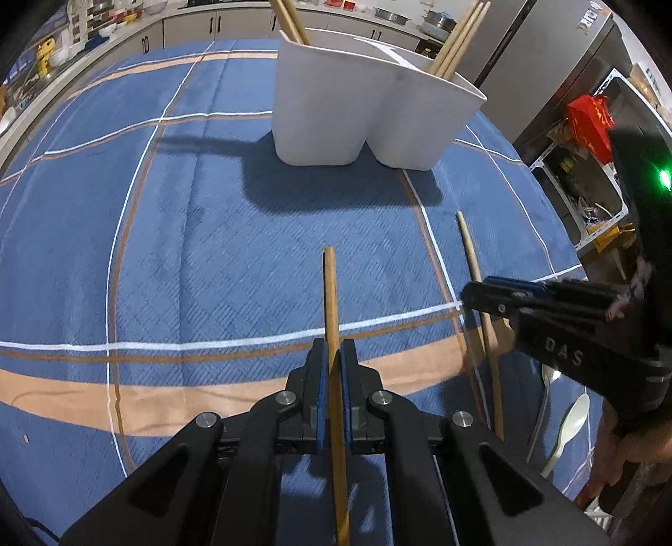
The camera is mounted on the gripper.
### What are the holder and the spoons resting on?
They are on a table covered with a blue cloth that has white and tan stripes.

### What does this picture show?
It shows a black gripper holding a wooden chopstick in a kitchen, near a white holder that has other chopsticks in it.

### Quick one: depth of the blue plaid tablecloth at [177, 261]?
The camera is 13 centimetres from the blue plaid tablecloth at [177, 261].

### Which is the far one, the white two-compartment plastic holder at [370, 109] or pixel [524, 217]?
It's pixel [524, 217].

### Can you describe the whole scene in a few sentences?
A black gripper holds a wooden chopstick upright over a table, with another chopstick and some spoons lying to the right. A white two-compartment holder with more chopsticks in it stands farther back. Behind the table are a counter with kitchenware, a silver appliance and a shelf, and a second black gripper device with a hand near it comes in from the right.

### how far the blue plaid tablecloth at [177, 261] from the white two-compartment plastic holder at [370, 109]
The distance is about 15 centimetres.

